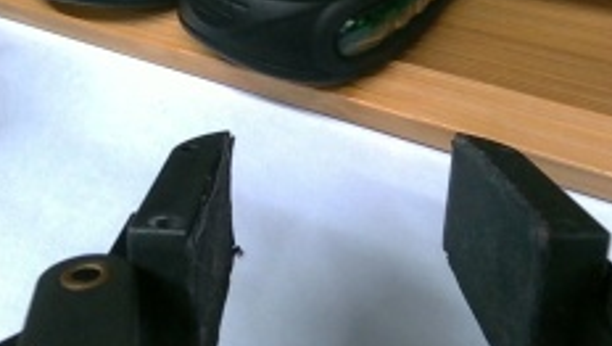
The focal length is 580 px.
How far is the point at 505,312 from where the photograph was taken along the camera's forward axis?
0.081 metres

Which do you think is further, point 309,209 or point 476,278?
point 309,209

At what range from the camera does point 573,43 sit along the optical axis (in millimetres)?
171

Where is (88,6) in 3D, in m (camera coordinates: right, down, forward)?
(-0.078, -0.059, 0.198)

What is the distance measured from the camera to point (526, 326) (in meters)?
0.075

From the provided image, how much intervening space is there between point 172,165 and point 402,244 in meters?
0.075

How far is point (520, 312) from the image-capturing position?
77mm

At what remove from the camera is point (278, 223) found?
15.1 centimetres

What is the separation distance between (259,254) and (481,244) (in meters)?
0.070

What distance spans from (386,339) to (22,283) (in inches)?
3.67

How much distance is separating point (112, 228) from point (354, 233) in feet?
0.214

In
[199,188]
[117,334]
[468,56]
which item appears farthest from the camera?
[468,56]

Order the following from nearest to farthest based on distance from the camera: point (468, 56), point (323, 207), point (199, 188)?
1. point (199, 188)
2. point (323, 207)
3. point (468, 56)

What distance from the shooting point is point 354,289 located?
13.8cm

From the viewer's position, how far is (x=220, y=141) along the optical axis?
0.093 metres

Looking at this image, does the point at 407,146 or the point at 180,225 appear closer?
the point at 180,225

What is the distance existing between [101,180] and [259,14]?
0.067 metres

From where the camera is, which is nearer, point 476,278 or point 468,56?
point 476,278

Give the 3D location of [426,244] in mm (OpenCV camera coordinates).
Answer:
(29, 17, 143)

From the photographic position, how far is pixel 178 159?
0.088 meters

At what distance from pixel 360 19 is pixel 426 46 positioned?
3.6 centimetres

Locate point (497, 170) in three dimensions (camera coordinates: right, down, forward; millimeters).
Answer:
(28, -1, 85)

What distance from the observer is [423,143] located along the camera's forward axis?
158mm
